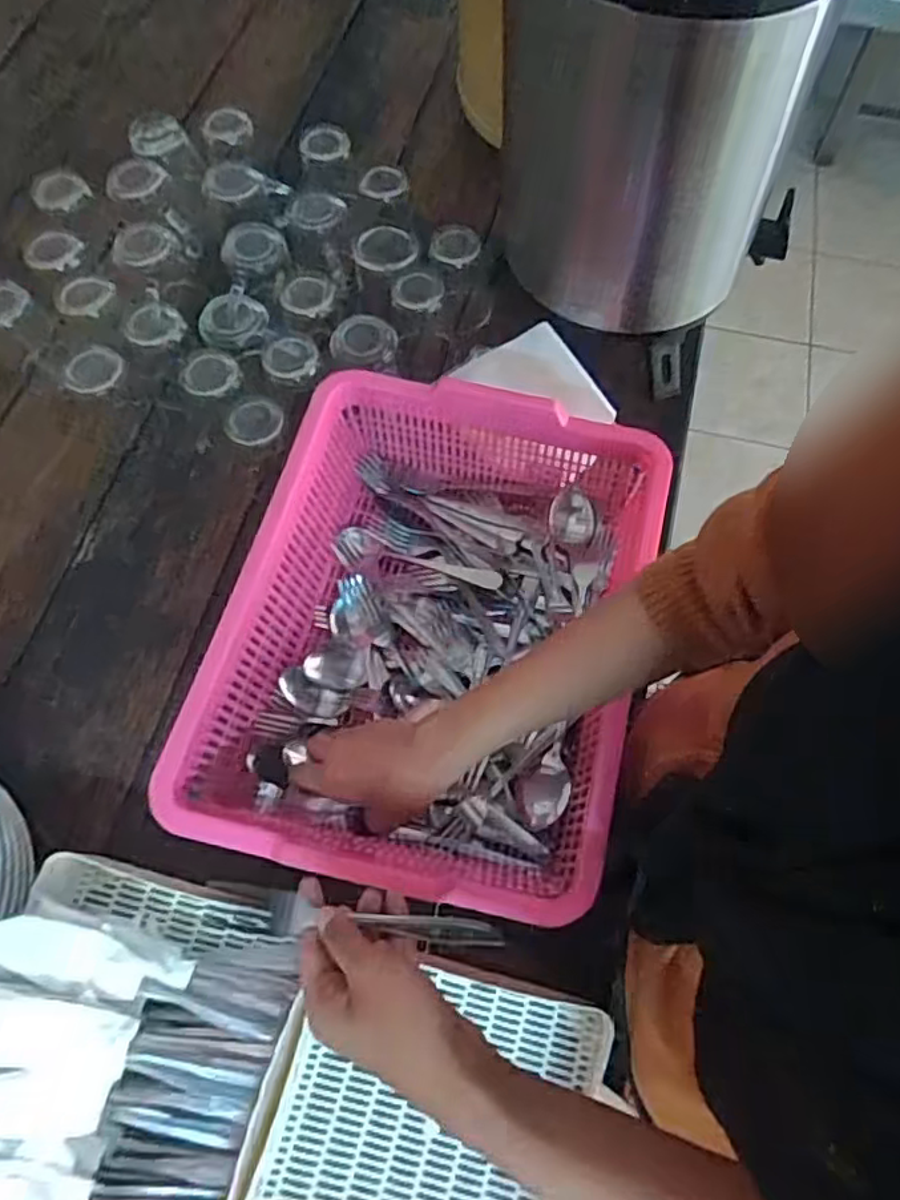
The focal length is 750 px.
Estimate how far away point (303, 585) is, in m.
0.550
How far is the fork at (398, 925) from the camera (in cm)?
43.2
